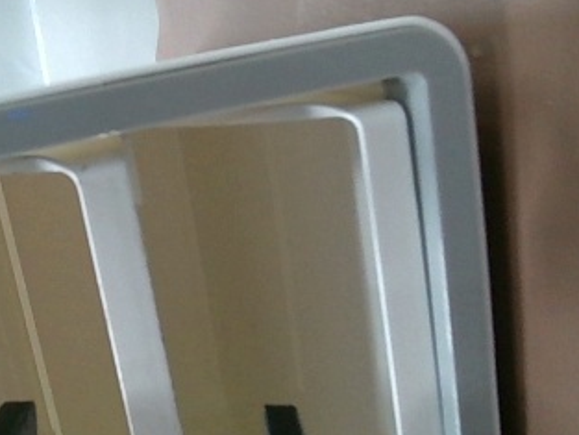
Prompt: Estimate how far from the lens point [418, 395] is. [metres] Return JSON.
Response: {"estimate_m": 0.194}

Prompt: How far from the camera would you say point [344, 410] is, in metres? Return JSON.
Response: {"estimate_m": 0.231}

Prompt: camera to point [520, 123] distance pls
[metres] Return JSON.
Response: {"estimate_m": 0.173}

